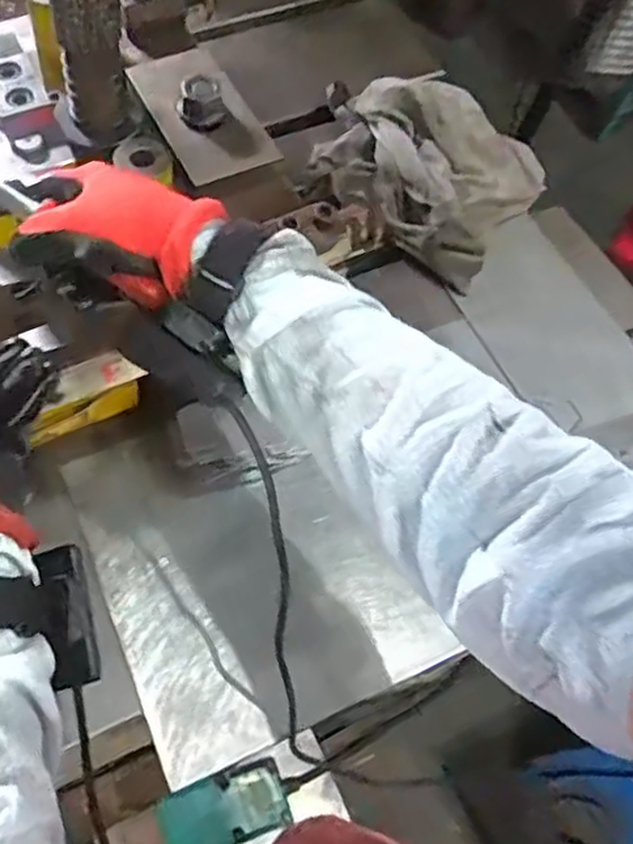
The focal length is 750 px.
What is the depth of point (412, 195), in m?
0.735
